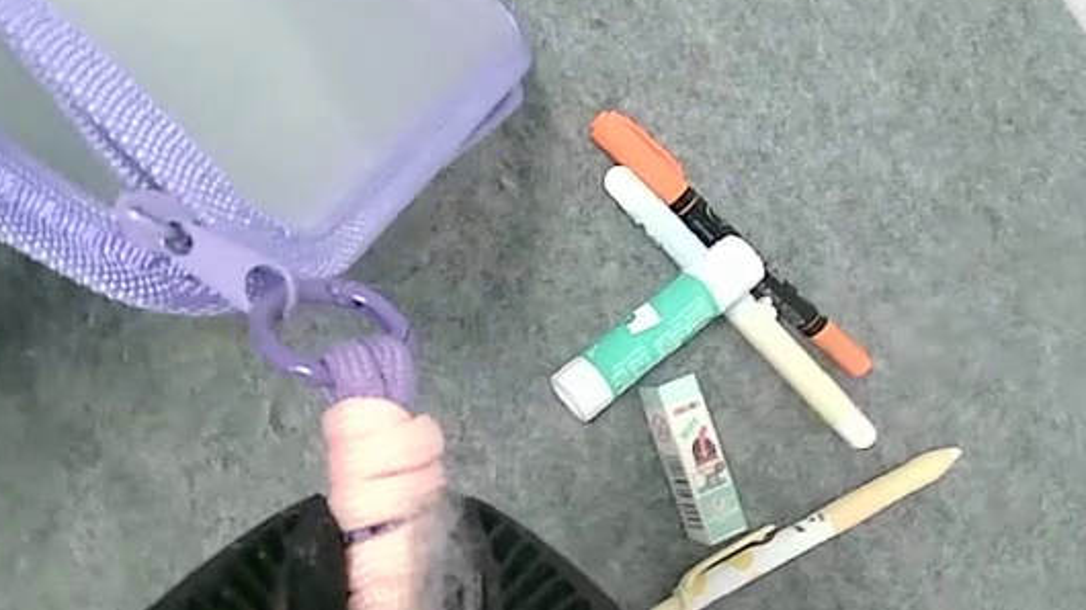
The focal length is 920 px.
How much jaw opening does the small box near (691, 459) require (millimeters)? approximately 21 mm
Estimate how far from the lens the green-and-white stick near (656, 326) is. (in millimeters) approximately 309 mm
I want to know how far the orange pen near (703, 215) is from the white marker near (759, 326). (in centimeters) approximately 4.5 cm
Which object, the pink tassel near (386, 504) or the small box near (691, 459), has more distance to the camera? the small box
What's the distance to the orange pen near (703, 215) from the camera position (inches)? approximately 13.0 in
